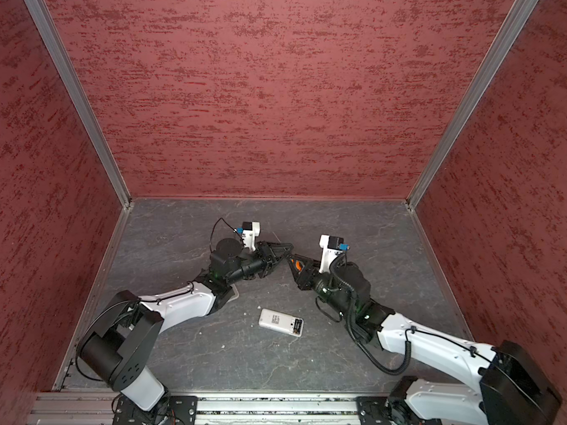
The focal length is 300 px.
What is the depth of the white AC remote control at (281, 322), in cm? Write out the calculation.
Edges: (259, 316), (303, 327)
True span ≈ 13.3 cm
Span in pixels = √((303 − 259)² + (327 − 316)²) = 45 px
Depth = focal length × true span / span in pixels = 300 × 13.3 / 45 = 88.7 cm
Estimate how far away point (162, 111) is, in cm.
96.9
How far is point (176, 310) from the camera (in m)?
0.545
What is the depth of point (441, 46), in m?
0.830
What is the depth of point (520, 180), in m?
0.771
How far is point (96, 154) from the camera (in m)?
1.062
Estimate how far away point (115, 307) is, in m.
0.459
